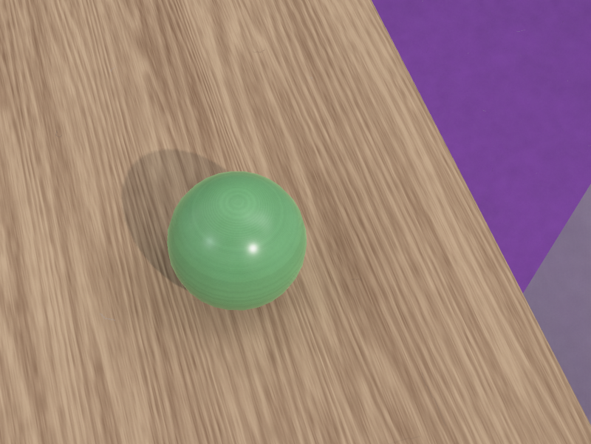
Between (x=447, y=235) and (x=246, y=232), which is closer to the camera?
(x=246, y=232)

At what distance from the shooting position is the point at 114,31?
0.445 meters

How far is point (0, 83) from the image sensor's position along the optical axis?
421mm

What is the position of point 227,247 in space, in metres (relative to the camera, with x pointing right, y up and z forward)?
(-0.026, -0.010, 0.320)

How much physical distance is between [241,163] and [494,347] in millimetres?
144

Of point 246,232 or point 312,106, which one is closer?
point 246,232

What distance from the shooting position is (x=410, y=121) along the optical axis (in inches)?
16.75

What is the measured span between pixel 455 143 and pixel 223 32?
0.931 m

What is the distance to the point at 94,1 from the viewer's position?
1.497 feet

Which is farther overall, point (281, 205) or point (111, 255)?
point (111, 255)

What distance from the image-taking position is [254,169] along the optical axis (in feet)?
1.324

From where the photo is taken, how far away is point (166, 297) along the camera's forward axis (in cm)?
36.4

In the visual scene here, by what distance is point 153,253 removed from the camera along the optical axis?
0.375 meters

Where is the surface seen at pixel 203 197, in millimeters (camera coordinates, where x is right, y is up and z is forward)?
(-35, 9, 329)

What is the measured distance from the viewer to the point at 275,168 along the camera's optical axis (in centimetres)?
40.5

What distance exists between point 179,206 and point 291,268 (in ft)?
0.166

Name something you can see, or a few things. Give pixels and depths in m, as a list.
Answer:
- ball (236,240): 0.320 m

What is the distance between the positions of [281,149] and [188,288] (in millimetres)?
102
